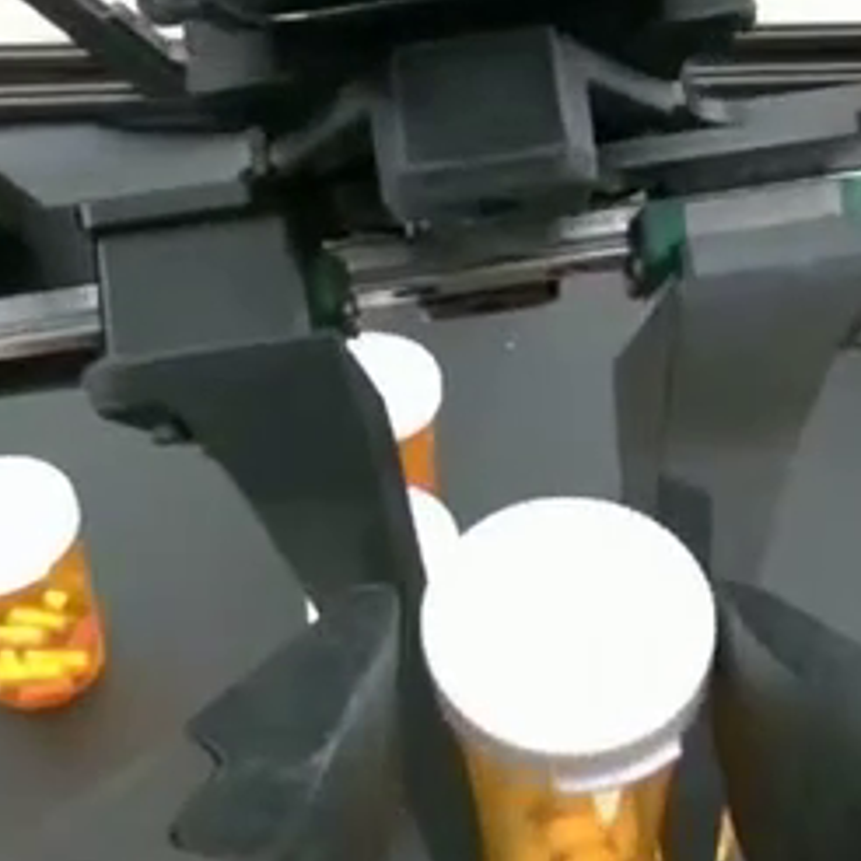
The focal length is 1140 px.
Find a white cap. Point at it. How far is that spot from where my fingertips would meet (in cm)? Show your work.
Where the fingertips would meet: pixel (549, 626), depth ~ 10.9 cm
White cap: pixel (568, 596), depth ~ 10.0 cm
Forward = object depth - fingertip depth = 10.0 - 10.9 = -0.9 cm
Right of the fingertips ~ 0.1 cm
Down from the fingertips ~ -0.4 cm
Total distance = sqrt(forward**2 + right**2 + down**2) = sqrt((-0.9)**2 + 0.1**2 + (-0.4)**2) = 1.0 cm
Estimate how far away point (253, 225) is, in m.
0.126
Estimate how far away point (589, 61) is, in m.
0.119
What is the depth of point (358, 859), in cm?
8.2
